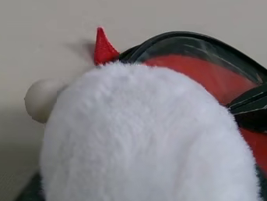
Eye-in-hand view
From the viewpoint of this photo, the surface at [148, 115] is 0.064 m away.
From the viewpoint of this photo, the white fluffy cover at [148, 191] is 0.057 m away.
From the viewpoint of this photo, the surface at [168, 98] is 0.067 m away.
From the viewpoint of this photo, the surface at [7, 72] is 0.149 m away.
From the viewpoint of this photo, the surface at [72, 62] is 0.177 m away.
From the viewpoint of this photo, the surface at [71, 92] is 0.070 m away.
